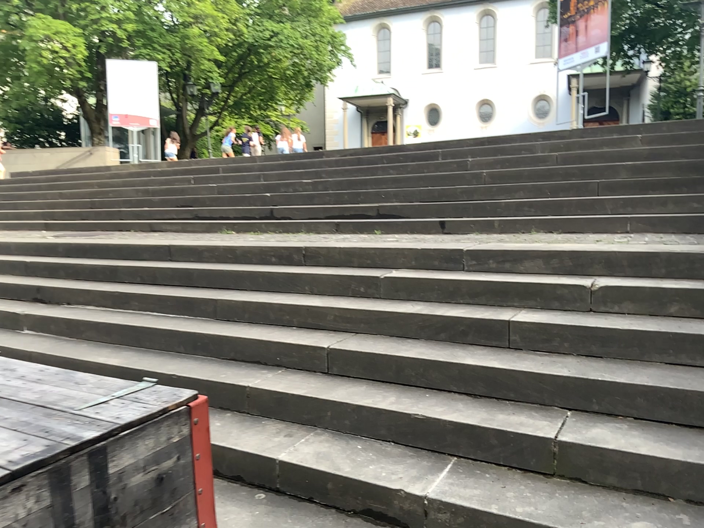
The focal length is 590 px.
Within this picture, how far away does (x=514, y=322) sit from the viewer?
2.90m

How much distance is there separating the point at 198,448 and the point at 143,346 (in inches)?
85.2

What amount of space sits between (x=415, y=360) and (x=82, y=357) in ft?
7.08

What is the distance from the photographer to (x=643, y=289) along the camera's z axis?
9.36ft

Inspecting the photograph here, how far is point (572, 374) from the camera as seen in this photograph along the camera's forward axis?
8.03ft

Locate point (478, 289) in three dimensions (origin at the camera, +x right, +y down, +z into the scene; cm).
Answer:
(74, 14, 327)

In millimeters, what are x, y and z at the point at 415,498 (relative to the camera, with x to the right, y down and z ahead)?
(249, 841, 2115)

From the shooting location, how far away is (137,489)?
55.6 inches

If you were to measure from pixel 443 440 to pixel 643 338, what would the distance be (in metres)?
0.99

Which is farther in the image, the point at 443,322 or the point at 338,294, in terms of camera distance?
the point at 338,294

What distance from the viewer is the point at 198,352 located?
337 centimetres

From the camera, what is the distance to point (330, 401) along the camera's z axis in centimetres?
267

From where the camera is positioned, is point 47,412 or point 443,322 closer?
point 47,412

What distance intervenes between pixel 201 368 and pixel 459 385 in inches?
55.2

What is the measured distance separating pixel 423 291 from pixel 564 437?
1.34 m

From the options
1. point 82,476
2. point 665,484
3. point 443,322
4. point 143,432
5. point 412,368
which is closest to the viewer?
point 82,476

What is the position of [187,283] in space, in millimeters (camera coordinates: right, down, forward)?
(-1156, 138, 4266)

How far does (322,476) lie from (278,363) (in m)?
0.91

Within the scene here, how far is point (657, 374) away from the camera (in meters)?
2.33

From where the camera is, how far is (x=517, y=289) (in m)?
3.18

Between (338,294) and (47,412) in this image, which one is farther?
(338,294)

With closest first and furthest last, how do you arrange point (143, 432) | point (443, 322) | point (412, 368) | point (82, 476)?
point (82, 476)
point (143, 432)
point (412, 368)
point (443, 322)

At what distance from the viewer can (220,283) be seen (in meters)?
4.15
